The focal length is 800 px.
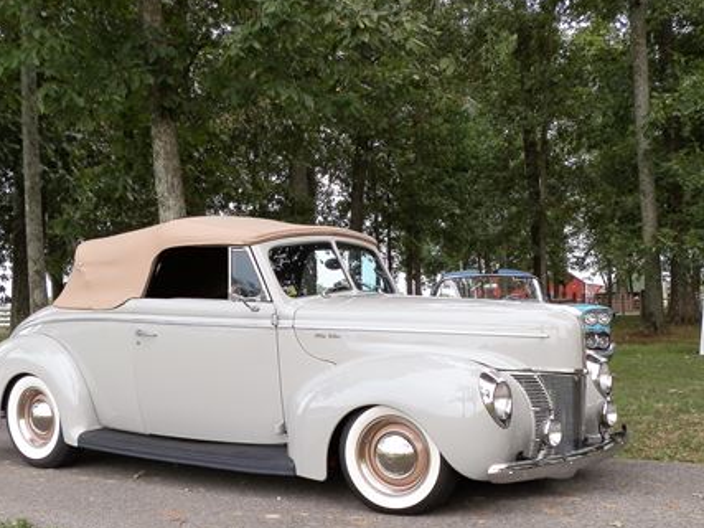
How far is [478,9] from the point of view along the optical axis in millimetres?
21322

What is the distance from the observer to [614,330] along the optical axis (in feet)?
73.7

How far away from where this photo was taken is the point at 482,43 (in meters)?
22.0

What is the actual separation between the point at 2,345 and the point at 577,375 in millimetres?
5051

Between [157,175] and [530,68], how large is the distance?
17.6 m

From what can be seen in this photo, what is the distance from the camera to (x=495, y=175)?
2884 cm

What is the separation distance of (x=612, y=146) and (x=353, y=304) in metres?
19.6

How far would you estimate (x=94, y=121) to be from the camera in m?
10.7

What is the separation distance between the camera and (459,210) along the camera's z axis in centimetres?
2800

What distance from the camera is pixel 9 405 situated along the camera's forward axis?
7122mm

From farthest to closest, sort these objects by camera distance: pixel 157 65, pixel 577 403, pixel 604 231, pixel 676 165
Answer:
pixel 604 231 > pixel 676 165 > pixel 157 65 > pixel 577 403

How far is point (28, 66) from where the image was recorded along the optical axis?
374 inches

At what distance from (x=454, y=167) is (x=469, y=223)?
2.03 m

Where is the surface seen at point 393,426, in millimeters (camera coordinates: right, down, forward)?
(267, 1047, 5148)

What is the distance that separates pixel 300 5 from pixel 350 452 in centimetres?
467

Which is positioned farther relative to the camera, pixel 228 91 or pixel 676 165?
pixel 676 165

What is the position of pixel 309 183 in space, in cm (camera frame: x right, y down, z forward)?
(-127, -241, 2453)

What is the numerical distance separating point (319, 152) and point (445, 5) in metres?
5.18

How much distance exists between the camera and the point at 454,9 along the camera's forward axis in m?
20.6

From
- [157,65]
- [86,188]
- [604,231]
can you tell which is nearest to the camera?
[157,65]

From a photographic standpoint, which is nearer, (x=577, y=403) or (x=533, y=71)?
(x=577, y=403)

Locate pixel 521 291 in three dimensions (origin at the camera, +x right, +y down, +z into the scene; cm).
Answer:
(275, 44, 1285)

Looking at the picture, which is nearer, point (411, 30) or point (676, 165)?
point (411, 30)
